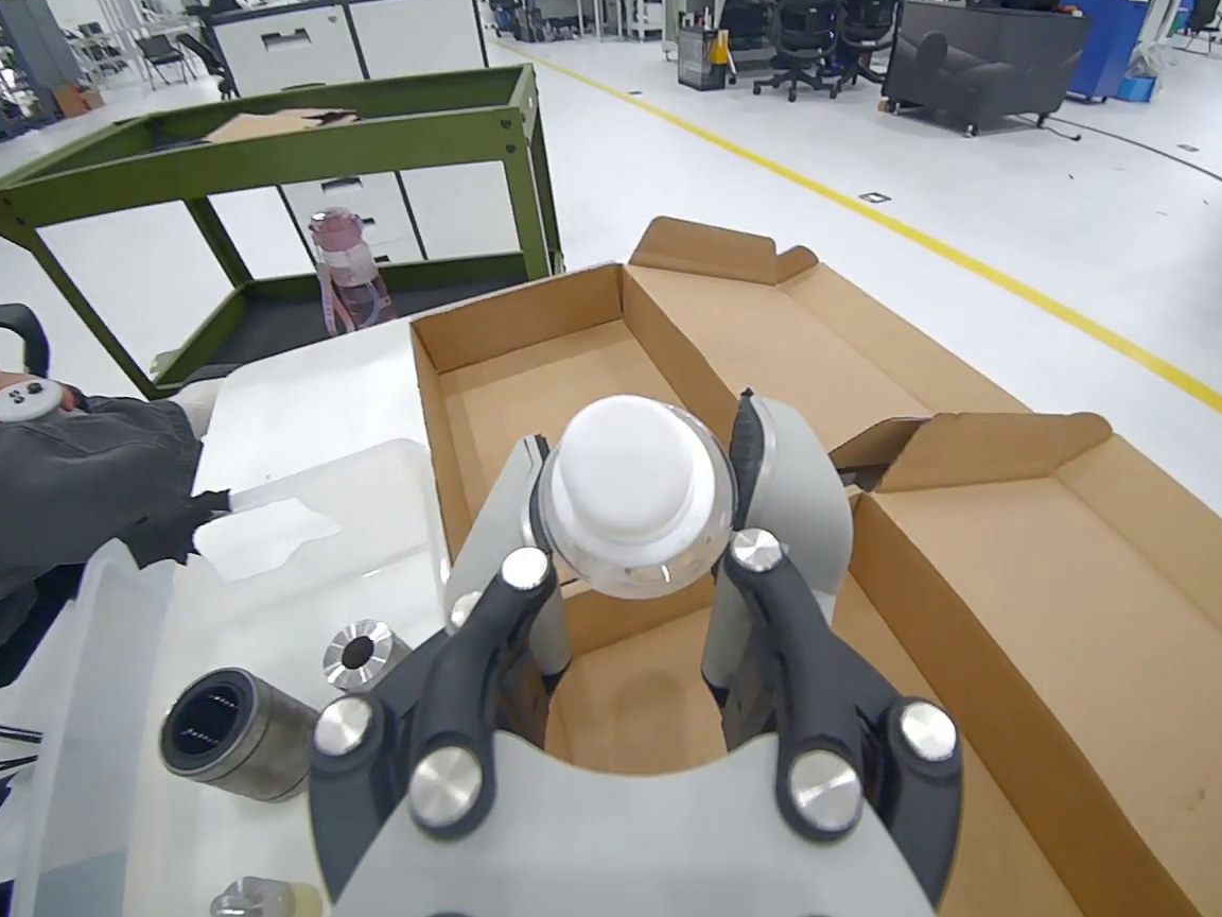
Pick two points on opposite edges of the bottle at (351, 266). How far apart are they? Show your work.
Physical size ≈ 9.4 cm
Opposite edges: (319, 278), (372, 259)
Size in the image = √((372 − 319)² + (278 − 259)²) = 56 px
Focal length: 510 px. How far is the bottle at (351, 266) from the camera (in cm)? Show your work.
Distance from the camera = focal length × physical size ÷ size in the image = 510 × 9.4 ÷ 56 = 85.6 cm
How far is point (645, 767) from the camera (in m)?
0.266
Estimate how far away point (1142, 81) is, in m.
3.450
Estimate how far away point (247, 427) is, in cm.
48.9
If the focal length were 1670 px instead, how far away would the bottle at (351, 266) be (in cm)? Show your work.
Distance from the camera = focal length × physical size ÷ size in the image = 1670 × 9.4 ÷ 56 = 280.3 cm
